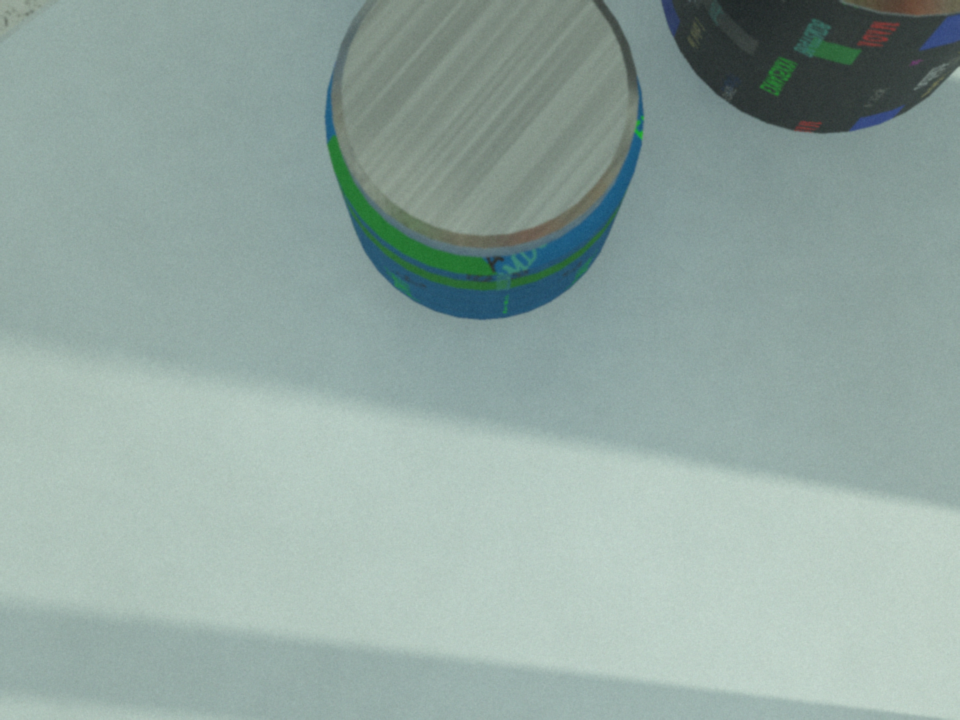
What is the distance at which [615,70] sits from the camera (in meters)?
0.378

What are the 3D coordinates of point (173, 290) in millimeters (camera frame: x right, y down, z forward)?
(-69, -16, 472)

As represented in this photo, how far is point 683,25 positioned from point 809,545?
0.118m

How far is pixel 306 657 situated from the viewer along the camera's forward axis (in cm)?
46.4

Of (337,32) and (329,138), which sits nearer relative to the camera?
(329,138)

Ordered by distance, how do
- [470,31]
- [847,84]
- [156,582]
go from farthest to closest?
[156,582] > [847,84] > [470,31]

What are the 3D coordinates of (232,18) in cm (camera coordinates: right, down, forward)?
(-5.6, -7.8, 47.8)

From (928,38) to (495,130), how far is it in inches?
3.26

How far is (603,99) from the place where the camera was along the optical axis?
378mm

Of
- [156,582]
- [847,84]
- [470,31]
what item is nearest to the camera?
[470,31]

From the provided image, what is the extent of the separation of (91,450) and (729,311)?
0.479 ft

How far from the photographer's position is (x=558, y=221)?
14.81 inches

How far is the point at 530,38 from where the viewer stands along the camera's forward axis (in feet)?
1.242

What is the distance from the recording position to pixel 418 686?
1.521 feet

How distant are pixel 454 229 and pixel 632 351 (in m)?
0.106

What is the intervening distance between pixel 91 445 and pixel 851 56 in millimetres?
188

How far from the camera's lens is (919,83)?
1.420ft

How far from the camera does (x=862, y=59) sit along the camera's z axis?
40.4 cm

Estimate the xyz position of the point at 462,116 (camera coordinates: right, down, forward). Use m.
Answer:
(-0.003, -0.044, 0.377)

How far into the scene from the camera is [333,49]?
0.478 metres

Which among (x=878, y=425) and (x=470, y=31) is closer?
(x=470, y=31)

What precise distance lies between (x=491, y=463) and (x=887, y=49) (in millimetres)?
133
